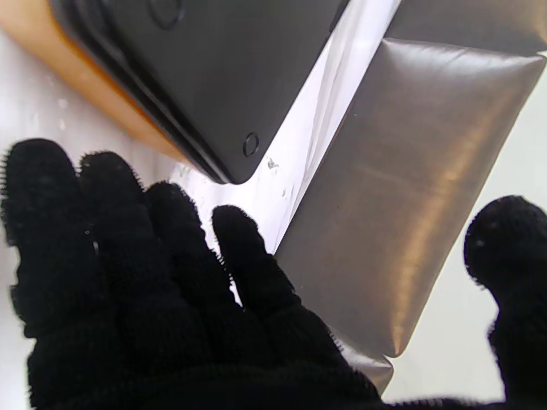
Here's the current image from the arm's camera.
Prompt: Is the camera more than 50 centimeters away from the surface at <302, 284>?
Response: nope

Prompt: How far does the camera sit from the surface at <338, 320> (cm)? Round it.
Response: 37 centimeters

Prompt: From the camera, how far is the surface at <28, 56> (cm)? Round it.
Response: 12 centimeters

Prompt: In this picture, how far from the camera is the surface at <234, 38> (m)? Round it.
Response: 0.13 meters

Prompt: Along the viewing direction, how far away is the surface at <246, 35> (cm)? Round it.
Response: 13 centimeters

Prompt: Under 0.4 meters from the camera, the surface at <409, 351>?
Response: yep

